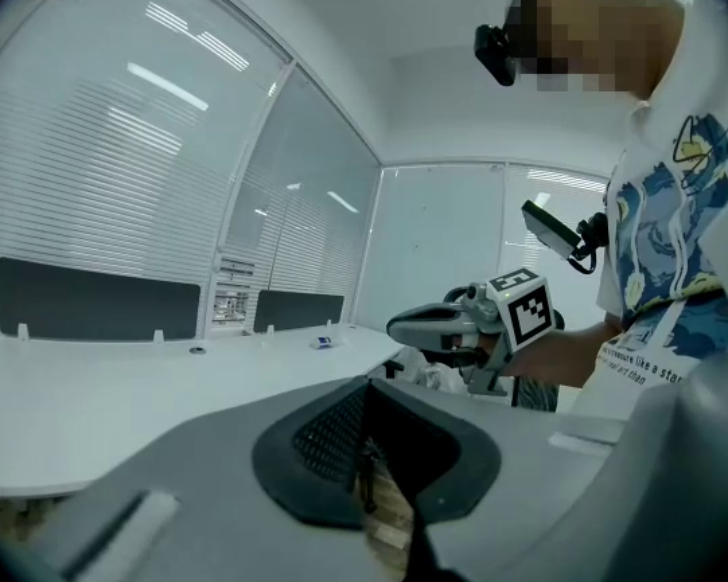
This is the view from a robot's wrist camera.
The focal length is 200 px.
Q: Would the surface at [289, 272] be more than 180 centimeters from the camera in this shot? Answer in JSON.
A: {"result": false}
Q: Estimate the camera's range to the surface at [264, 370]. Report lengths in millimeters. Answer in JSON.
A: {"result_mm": 680}
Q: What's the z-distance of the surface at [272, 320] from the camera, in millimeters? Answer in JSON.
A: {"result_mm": 1056}
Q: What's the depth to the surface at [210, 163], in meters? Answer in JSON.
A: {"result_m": 0.631}
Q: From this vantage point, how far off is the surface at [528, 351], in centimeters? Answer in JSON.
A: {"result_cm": 22.7}
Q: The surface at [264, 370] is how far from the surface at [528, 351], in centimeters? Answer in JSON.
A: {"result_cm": 76.9}
